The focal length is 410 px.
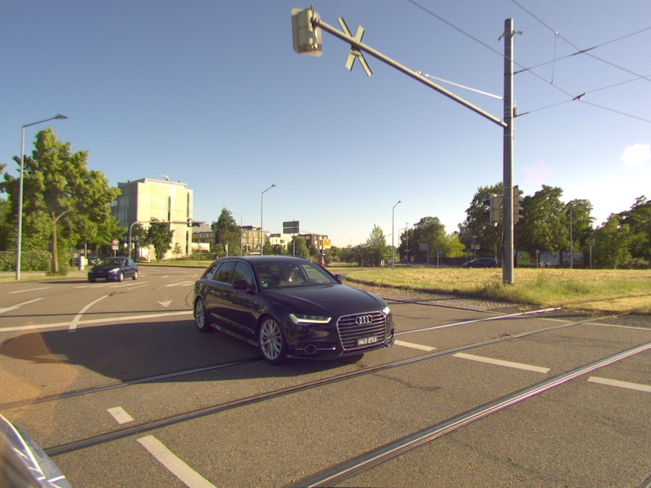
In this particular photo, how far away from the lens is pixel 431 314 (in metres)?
10.7

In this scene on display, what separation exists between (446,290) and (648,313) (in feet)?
22.2

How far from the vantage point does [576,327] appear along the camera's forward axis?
8520 millimetres

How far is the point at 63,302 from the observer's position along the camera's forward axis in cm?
1634

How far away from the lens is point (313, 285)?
7395 mm

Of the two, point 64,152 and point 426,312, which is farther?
point 64,152

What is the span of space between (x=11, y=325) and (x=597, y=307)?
15.9 metres

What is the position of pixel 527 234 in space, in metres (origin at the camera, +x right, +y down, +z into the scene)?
(38.49, -1.82, 75.39)

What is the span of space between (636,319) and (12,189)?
3517 centimetres

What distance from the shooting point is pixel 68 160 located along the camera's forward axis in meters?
31.1

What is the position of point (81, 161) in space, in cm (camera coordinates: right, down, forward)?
(-1802, -596, 3106)

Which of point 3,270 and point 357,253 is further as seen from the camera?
point 357,253

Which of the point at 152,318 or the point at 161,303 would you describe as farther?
the point at 161,303

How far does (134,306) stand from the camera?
14277mm

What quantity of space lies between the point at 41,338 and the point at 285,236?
33.1 meters

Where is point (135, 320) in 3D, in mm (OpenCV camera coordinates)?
(-4939, 1941, 10857)

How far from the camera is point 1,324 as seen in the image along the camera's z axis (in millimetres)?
10546

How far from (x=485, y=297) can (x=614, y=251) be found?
6149cm

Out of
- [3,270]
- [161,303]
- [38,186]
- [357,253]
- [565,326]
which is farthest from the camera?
[357,253]

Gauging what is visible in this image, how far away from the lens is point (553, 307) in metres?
10.9

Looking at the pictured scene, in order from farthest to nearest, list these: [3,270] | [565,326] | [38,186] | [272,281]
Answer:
1. [3,270]
2. [38,186]
3. [565,326]
4. [272,281]

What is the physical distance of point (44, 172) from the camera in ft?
97.8

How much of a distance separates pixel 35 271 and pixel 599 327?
158 ft
